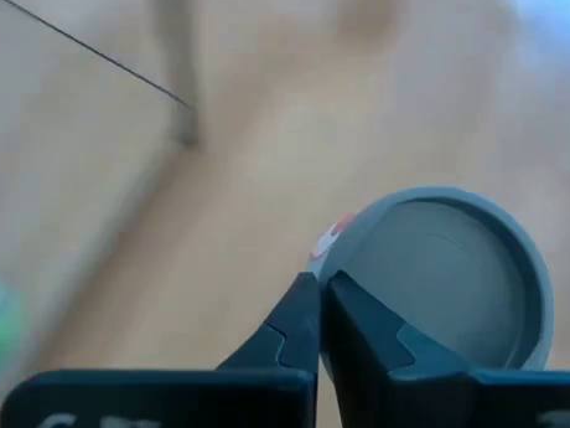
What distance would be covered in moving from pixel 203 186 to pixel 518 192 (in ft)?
0.78

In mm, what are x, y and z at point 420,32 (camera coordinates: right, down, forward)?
(109, -145, 324)

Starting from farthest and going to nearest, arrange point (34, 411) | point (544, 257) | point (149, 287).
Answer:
point (544, 257) → point (149, 287) → point (34, 411)

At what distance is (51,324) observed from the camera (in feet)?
0.77

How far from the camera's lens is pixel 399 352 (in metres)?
0.06

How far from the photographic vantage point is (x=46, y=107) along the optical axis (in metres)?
0.21

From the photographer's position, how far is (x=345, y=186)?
0.28 meters

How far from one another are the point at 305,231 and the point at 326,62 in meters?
0.13

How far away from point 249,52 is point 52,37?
0.13 m

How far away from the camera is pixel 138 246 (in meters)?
0.25

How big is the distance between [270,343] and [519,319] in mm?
79

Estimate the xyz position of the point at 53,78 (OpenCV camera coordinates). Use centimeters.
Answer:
(-12.8, -7.4, 21.9)

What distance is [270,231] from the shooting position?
0.881ft

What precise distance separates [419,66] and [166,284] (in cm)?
25.0

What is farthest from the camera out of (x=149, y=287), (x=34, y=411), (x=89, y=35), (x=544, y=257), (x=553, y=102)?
(x=553, y=102)

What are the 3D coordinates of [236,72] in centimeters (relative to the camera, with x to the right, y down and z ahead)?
(-3.5, -10.1, 28.8)

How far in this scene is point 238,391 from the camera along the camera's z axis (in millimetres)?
35

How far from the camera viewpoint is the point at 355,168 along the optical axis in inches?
11.38

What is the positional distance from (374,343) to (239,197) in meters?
0.21

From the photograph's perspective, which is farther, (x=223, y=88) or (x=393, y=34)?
(x=393, y=34)

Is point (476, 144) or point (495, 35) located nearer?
point (476, 144)

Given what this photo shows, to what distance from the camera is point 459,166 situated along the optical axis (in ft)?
1.00

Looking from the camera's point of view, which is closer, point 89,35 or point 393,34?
point 89,35
